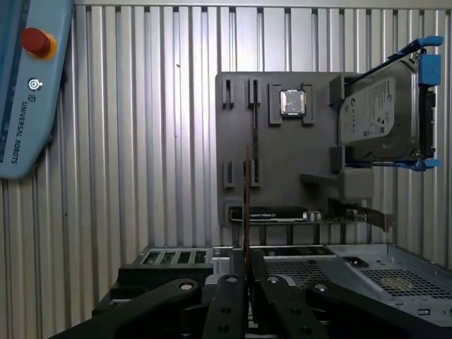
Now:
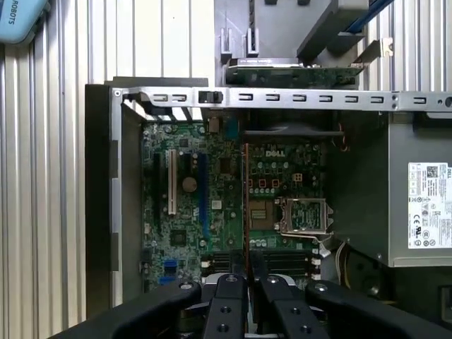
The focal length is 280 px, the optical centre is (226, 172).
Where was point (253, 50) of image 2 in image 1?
[257, 182]
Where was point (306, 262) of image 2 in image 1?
out of view
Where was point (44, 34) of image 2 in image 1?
[47, 162]
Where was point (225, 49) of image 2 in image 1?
[228, 180]
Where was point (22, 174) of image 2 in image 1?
[27, 298]
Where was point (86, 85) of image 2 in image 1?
[92, 310]
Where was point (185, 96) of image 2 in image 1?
hidden
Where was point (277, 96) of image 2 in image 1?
hidden
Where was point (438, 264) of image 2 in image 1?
out of view
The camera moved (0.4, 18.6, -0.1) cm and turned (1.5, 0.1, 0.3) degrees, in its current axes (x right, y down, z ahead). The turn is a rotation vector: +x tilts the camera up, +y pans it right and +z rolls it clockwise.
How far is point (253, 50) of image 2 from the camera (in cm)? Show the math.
In image 1: (257, 182)
Lens distortion: small
Corrected for the turn = (257, 182) rotated by (-1.5, -0.1, -0.3) degrees = (257, 189)
Disparity in y = 189 - 50 = 139 px
Pixels from centre = 189 - 172 = 17 px
Depth = (focal length * move down - pixels from centre * move ahead) / disparity = (280 * 18.6 - 17 * (-0.1)) / 139 = (5208 - (-1.7)) / 139 = 5209.7 / 139 = 37.5 cm
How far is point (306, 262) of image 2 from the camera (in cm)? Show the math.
In image 1: out of view, so can't triangulate
Estimated depth: about 38.4 cm
